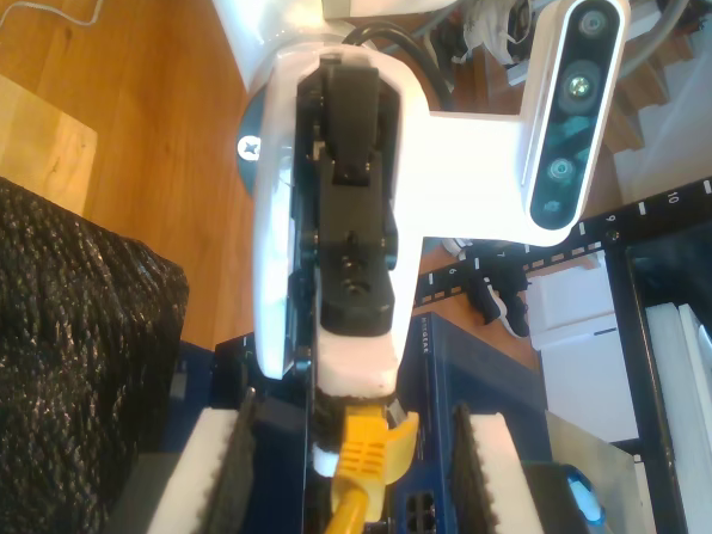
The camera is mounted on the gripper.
**Question:** nearer the camera? pixel column 35, row 474 or pixel column 564, row 443
**Answer:** Pixel column 35, row 474.

**Question:** Which would the camera see as farther away: pixel column 225, row 54 or pixel column 153, row 172?
**Answer:** Pixel column 225, row 54.

**Question:** Which sits further from the lens, pixel column 38, row 45 or pixel column 134, row 311?
**Answer:** Pixel column 38, row 45.

**Question:** What distance separates pixel column 407, row 396 from the camera?
**Answer:** Around 57.6 centimetres.

**Question:** how far is it pixel column 564, row 443 to pixel column 35, row 474
**Answer:** Around 54.2 centimetres.

